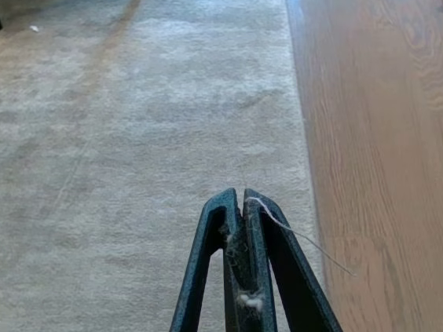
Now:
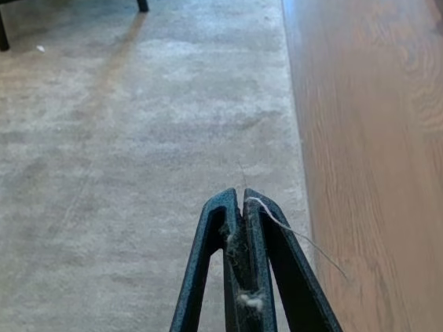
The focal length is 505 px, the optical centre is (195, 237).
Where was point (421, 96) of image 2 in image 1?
[428, 74]
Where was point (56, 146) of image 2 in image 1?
[49, 126]
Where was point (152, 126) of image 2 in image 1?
[149, 106]
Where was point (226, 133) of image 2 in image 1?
[226, 112]
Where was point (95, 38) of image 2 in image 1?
[90, 17]
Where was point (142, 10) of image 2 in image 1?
out of view
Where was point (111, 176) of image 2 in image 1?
[106, 156]
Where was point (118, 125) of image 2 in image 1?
[113, 104]
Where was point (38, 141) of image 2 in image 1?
[30, 121]
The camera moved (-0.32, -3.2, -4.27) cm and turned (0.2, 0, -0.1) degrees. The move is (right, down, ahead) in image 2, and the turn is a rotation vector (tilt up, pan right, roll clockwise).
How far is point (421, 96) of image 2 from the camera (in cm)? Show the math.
Same point in image 1: (428, 74)
Lens distortion: small
Corrected for the turn = (428, 74) rotated by (-0.2, 0, 0.1) degrees = (428, 76)
Shift in y = 76 - 96 = -20 px
Pixels from centre = 76 - 237 = -161 px
Depth = (focal length * move down - pixels from centre * move ahead) / shift = (505 * (-3.2) - (-161) * (-4.27)) / (-20) = (-1616 - 687.47) / (-20) = -2303.47 / (-20) = 115.2 cm
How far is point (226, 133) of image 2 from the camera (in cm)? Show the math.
Same point in image 1: (226, 112)
Lens distortion: small
Corrected for the turn = (226, 112) rotated by (-0.2, 0, 0.1) degrees = (226, 114)
Shift in y = 114 - 133 = -19 px
Pixels from centre = 114 - 237 = -123 px
Depth = (focal length * move down - pixels from centre * move ahead) / shift = (505 * (-3.2) - (-123) * (-4.27)) / (-19) = (-1616 - 525.21) / (-19) = -2141.21 / (-19) = 112.7 cm
